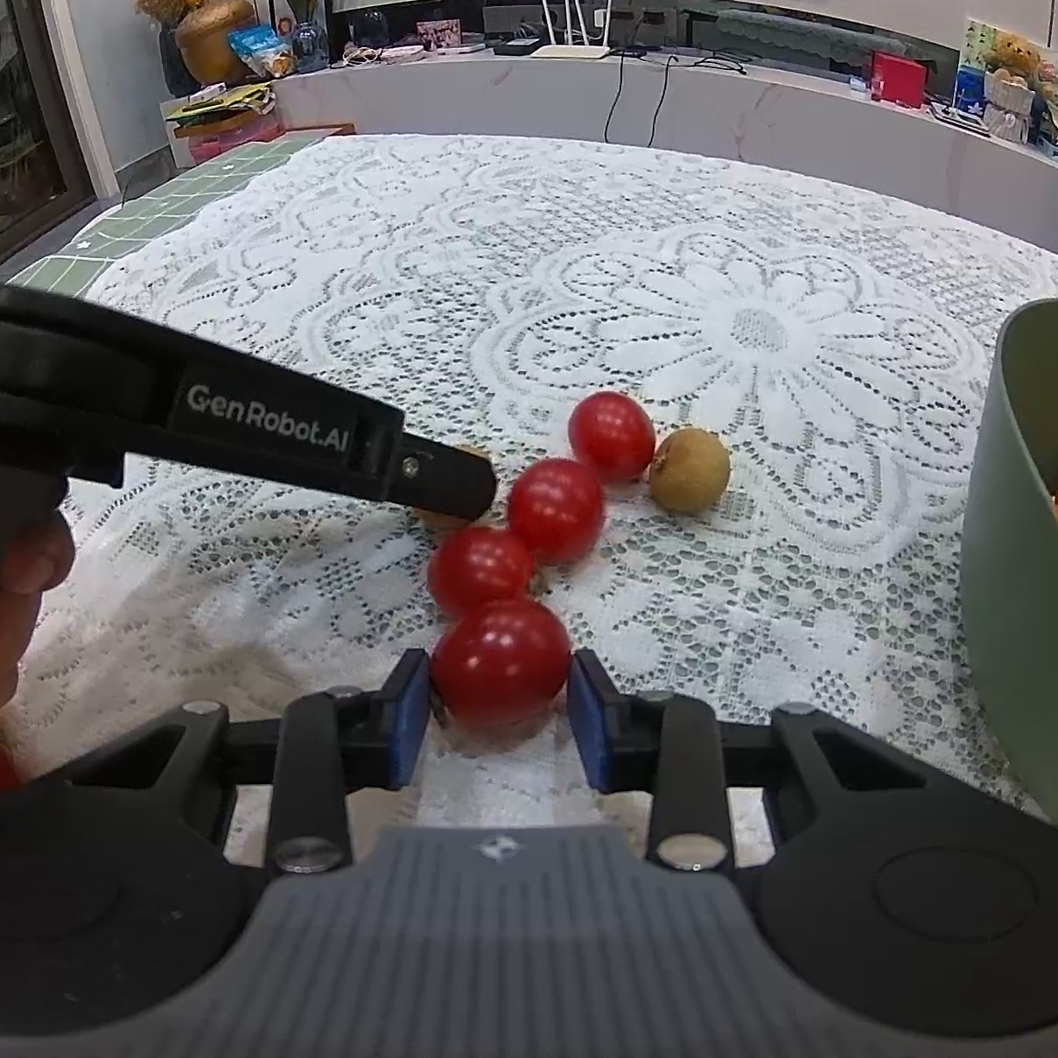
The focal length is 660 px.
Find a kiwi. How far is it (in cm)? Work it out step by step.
Pixel: (690, 471)
Opposite edges: (673, 514), (707, 431)
Size in pixels = √((707 - 673)² + (514 - 431)²) = 90 px
Actual size ≈ 2.9 cm
Depth = focal length × actual size / size in pixels = 660 × 2.9 / 90 = 21.3 cm
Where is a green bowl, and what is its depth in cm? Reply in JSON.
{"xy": [1037, 533], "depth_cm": 10.0}
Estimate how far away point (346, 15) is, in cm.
177.4
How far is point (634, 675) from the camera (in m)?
0.174
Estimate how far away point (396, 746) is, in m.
0.095
